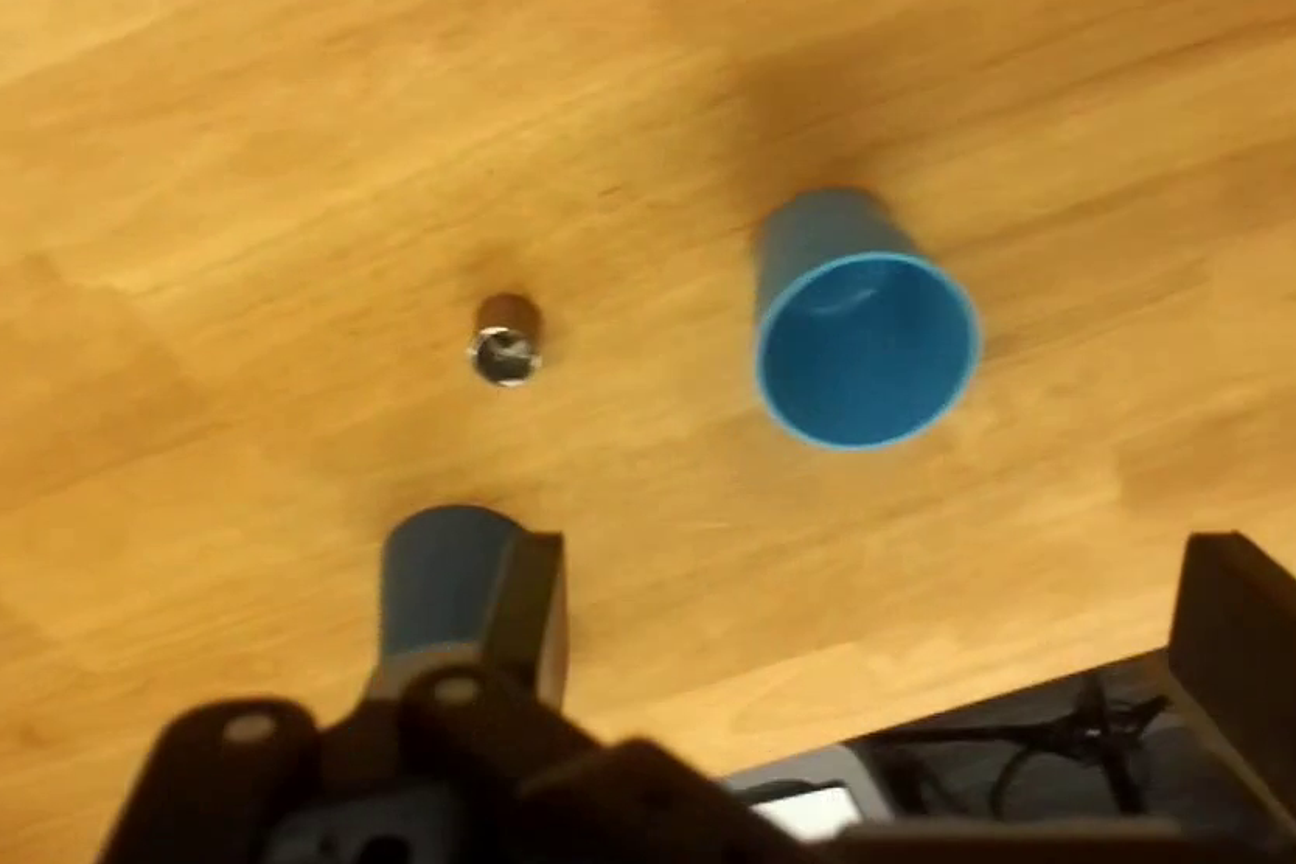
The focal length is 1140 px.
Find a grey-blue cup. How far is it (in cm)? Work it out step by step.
Location: (867, 330)
Edge pixels: (868, 193), (868, 448)
Apparent span = 448 − 193 = 255 px
Real span ≈ 9.7 cm
Depth = focal length × real span / apparent span = 1140 × 9.7 / 255 = 43.4 cm
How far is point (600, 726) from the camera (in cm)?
60.9
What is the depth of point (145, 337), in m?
0.47
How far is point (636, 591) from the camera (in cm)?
55.6
